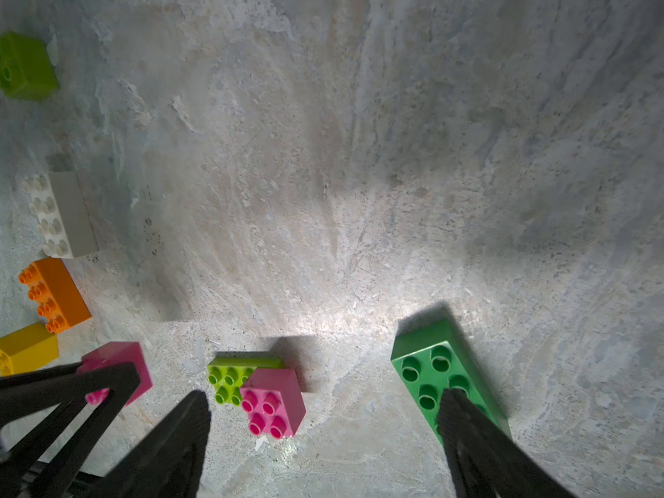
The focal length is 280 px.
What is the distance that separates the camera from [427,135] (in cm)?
13.3

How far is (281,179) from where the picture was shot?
161mm

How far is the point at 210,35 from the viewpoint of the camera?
0.153m

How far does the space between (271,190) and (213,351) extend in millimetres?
132

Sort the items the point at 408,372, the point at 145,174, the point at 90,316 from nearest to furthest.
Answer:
the point at 408,372 → the point at 145,174 → the point at 90,316

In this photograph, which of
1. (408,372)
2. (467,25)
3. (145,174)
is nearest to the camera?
(467,25)

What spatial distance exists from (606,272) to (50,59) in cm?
35.7

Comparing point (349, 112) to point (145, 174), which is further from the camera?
point (145, 174)

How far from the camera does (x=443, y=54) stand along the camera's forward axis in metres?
0.123

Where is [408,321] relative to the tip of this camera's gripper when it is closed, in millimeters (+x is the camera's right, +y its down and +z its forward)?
(46, -12, 64)

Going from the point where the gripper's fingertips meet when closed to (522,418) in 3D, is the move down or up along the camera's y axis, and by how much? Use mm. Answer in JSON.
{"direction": "down", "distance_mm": 34}

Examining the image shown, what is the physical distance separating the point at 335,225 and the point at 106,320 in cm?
24.3

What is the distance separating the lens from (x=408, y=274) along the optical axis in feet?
0.503

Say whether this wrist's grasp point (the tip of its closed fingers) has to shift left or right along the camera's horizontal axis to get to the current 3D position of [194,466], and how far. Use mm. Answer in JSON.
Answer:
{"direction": "left", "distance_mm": 40}

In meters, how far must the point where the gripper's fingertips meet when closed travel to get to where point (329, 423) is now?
0.120

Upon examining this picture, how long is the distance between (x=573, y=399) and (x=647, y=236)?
0.078 meters

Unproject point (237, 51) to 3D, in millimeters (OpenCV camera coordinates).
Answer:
(-52, -101, 151)

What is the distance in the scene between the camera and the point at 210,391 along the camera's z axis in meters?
0.229

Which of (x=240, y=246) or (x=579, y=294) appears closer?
(x=579, y=294)

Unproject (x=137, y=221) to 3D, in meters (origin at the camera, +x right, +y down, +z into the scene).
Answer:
(-0.148, -0.019, 0.207)

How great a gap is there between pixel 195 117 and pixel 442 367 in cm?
19.1

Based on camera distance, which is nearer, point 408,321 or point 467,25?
point 467,25

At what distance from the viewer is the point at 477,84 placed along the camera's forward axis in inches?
4.82

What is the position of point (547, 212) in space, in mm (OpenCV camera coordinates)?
(94, -15, 127)

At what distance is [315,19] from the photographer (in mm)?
135

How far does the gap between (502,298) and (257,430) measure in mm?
159

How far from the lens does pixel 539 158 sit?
12.3cm
